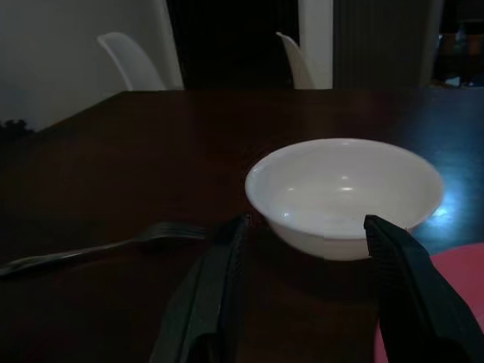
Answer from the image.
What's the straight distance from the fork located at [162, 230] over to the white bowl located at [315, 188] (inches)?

5.4 in

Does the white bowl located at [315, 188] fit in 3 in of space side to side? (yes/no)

no

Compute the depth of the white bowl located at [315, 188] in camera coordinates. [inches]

12.7 in

